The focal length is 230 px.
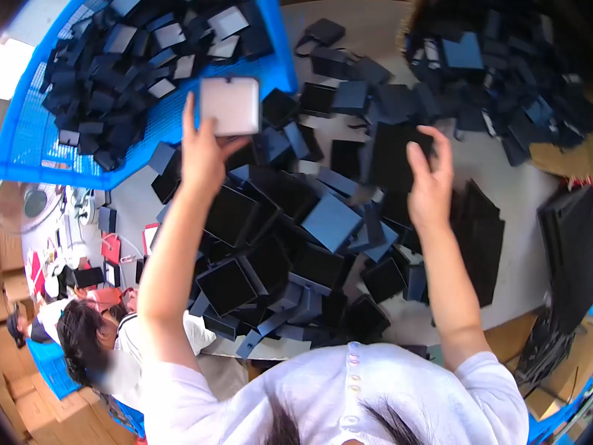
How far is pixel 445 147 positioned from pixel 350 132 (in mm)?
316

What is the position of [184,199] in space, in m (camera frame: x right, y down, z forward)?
(-0.140, -0.029, 0.262)

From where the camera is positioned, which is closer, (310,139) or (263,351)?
(310,139)

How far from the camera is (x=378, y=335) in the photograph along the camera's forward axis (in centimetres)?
51.5

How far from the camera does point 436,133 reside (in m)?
0.24

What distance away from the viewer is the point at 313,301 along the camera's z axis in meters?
0.42

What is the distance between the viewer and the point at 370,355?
268 millimetres

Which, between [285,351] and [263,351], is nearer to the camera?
[285,351]

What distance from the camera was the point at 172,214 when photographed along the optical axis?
0.862ft

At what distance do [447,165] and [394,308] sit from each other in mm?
426

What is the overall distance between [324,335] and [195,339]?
1.187 feet

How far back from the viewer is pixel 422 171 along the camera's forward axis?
0.25 meters

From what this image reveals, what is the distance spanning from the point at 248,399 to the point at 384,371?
0.16m

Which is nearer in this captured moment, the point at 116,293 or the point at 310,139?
the point at 310,139

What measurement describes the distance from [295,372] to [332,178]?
379 millimetres

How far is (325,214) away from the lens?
44.2 cm

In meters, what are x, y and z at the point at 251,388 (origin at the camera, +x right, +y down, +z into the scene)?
(-0.055, 0.196, 0.218)

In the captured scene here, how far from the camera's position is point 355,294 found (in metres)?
0.56

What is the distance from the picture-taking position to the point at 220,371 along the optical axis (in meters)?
0.65

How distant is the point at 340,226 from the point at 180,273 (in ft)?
0.94

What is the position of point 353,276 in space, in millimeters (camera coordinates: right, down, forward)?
(146, 138, 563)
